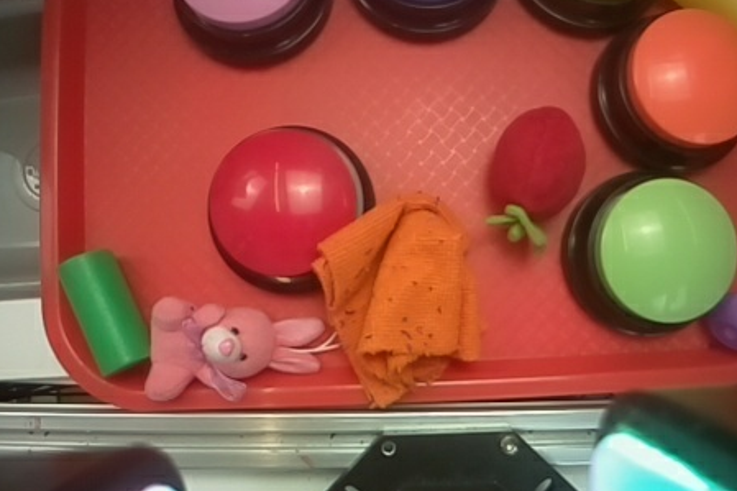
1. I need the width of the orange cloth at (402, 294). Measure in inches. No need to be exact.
That'd be about 3in.
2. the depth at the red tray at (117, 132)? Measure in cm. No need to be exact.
Somewhere near 29cm.
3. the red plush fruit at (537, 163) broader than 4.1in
No
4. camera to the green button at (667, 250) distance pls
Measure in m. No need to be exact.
It's 0.25m away.
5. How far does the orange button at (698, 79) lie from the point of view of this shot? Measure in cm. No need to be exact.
Somewhere near 26cm.
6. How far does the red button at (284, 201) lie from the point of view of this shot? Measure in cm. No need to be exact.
About 25cm from the camera.
